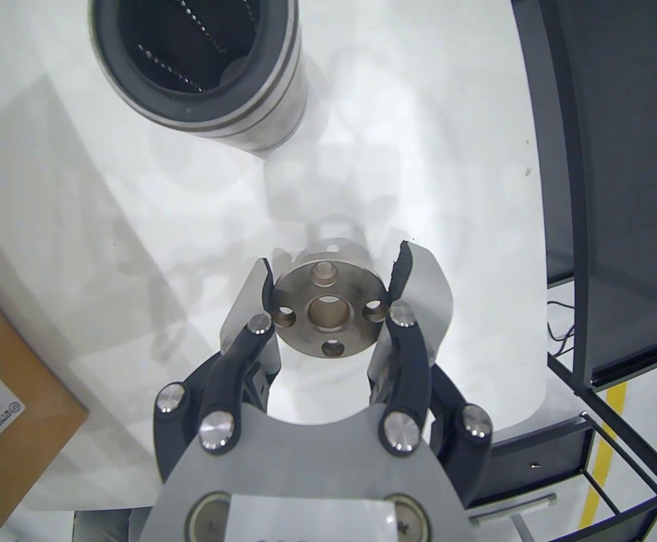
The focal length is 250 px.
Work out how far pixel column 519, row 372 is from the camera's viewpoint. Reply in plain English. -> From the lens, pixel column 519, row 372 is about 17.3 centimeters away.
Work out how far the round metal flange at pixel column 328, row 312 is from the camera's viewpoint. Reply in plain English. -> From the lens, the round metal flange at pixel column 328, row 312 is about 10.7 centimeters away.
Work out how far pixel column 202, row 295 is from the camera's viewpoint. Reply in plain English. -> From the lens, pixel column 202, row 295 is about 15.6 centimeters away.
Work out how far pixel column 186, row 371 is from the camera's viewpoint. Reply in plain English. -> From the lens, pixel column 186, row 371 is about 17.8 centimeters away.
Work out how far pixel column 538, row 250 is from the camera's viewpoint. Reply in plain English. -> From the lens, pixel column 538, row 250 is about 14.1 centimeters away.
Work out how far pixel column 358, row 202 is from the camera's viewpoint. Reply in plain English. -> From the lens, pixel column 358, row 202 is about 13.3 centimeters away.
